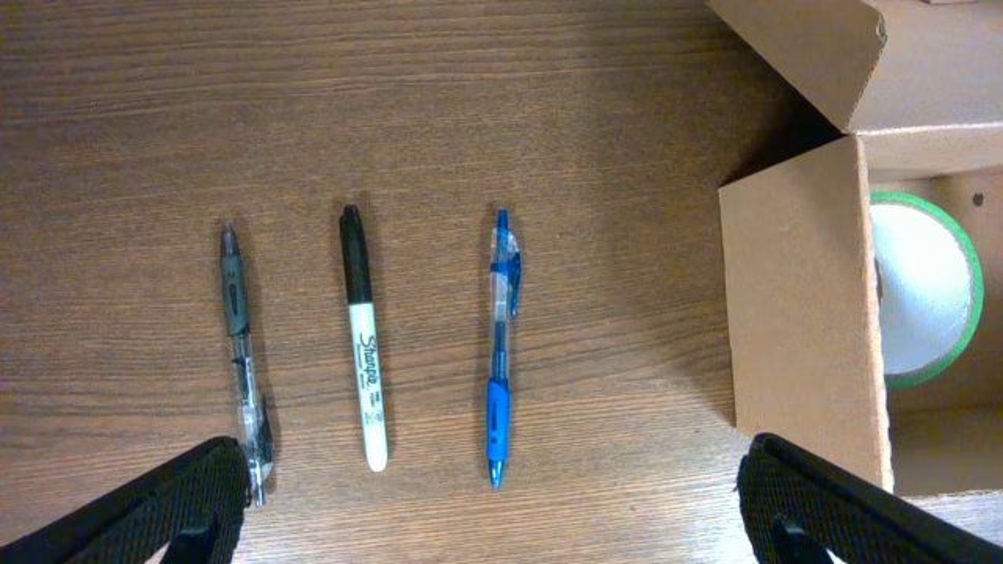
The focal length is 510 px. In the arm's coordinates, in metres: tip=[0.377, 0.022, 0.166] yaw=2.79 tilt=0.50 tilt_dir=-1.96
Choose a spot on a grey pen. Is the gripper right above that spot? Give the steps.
Grey pen: pixel (253, 414)
Going straight down, the gripper lands at: (491, 361)
Gap right in the image: about -0.122 m
Gap up in the image: about -0.029 m
Image right, in the arm's axes = (cos(yaw), sin(yaw)) = (cos(2.79), sin(2.79)) = (-0.939, 0.344)
Image up, in the arm's axes = (-sin(yaw), cos(yaw)) = (-0.344, -0.939)
Move = gap right * image right + gap up * image up = -0.122 * (-0.939, 0.344) + (-0.029) * (-0.344, -0.939) = (0.125, -0.015) m
Target = tip + move = (0.377, 0.022) + (0.125, -0.015) = (0.502, 0.007) m
Distance to move = sqrt(0.125^2 + (-0.015)^2) = 0.126 m
Lined up (within 0.02 m)? 0.126 >= 0.02, so no
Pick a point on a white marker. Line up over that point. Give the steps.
White marker: pixel (353, 237)
Going straight down, the gripper lands at: (491, 361)
Gap right in the image: about -0.071 m
Gap up in the image: about 0.062 m
Image right, in the arm's axes = (cos(yaw), sin(yaw)) = (cos(2.79), sin(2.79)) = (-0.939, 0.344)
Image up, in the arm's axes = (-sin(yaw), cos(yaw)) = (-0.344, -0.939)
Move = gap right * image right + gap up * image up = -0.071 * (-0.939, 0.344) + 0.062 * (-0.344, -0.939) = (0.045, -0.083) m
Target = tip + move = (0.377, 0.022) + (0.045, -0.083) = (0.422, -0.061) m
Distance to move = sqrt(0.045^2 + (-0.083)^2) = 0.094 m
Lined up before the move (within 0.02 m)? 0.094 >= 0.02, so no
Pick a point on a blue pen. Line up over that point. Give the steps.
Blue pen: pixel (506, 260)
Going straight down, the gripper lands at: (491, 361)
Gap right in the image: about 0.007 m
Gap up in the image: about 0.053 m
Image right, in the arm's axes = (cos(yaw), sin(yaw)) = (cos(2.79), sin(2.79)) = (-0.939, 0.344)
Image up, in the arm's axes = (-sin(yaw), cos(yaw)) = (-0.344, -0.939)
Move = gap right * image right + gap up * image up = 0.007 * (-0.939, 0.344) + 0.053 * (-0.344, -0.939) = (-0.025, -0.047) m
Target = tip + move = (0.377, 0.022) + (-0.025, -0.047) = (0.352, -0.025) m
Distance to move = sqrt((-0.025)^2 + (-0.047)^2) = 0.053 m
Lined up before the move (within 0.02 m)? 0.053 >= 0.02, so no
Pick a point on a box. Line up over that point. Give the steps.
Box: pixel (894, 61)
Going straight down, the gripper lands at: (491, 361)
Gap right in the image: about 0.142 m
Gap up in the image: about 0.119 m
Image right, in the arm's axes = (cos(yaw), sin(yaw)) = (cos(2.79), sin(2.79)) = (-0.939, 0.344)
Image up, in the arm's axes = (-sin(yaw), cos(yaw)) = (-0.344, -0.939)
Move = gap right * image right + gap up * image up = 0.142 * (-0.939, 0.344) + 0.119 * (-0.344, -0.939) = (-0.174, -0.063) m
Target = tip + move = (0.377, 0.022) + (-0.174, -0.063) = (0.203, -0.041) m
Distance to move = sqrt((-0.174)^2 + (-0.063)^2) = 0.185 m
Lined up before the move (within 0.02 m)? 0.185 >= 0.02, so no
